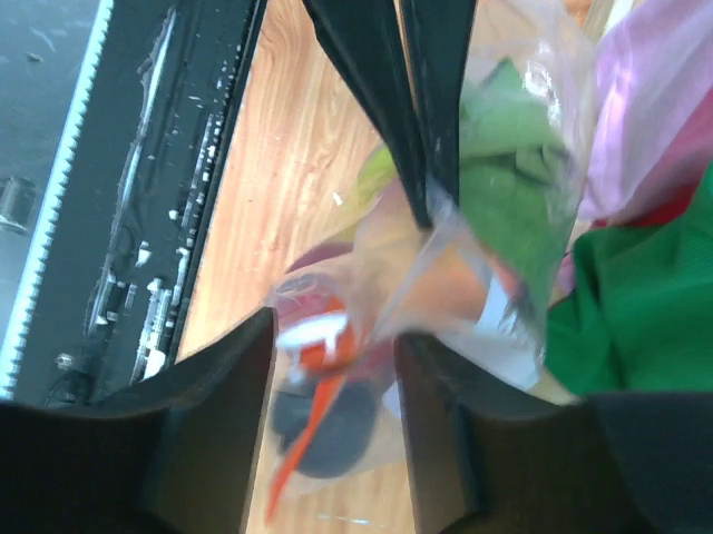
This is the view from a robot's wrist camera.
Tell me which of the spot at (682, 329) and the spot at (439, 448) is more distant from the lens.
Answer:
The spot at (682, 329).
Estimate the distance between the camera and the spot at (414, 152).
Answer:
11 cm.
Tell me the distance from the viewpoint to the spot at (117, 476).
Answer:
5 cm.
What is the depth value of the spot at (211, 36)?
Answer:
38 cm.
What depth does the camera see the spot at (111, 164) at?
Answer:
37 cm.
